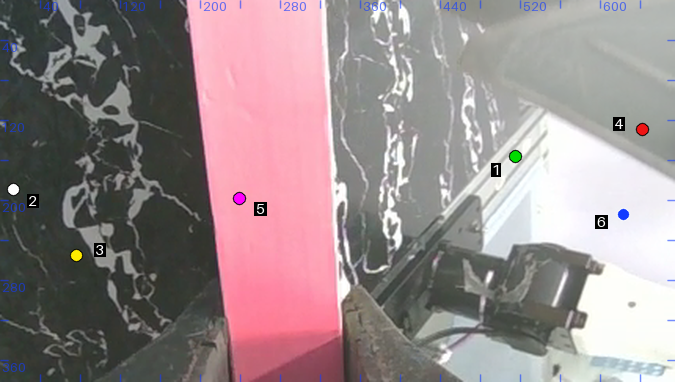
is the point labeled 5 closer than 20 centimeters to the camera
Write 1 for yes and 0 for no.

1

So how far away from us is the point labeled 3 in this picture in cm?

Approx. 32 centimeters.

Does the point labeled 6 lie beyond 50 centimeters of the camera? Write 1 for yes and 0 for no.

1

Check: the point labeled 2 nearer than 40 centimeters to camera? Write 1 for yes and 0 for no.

1

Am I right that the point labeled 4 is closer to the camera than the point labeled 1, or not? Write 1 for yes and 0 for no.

1

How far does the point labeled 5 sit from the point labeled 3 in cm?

Approx. 25 centimeters.

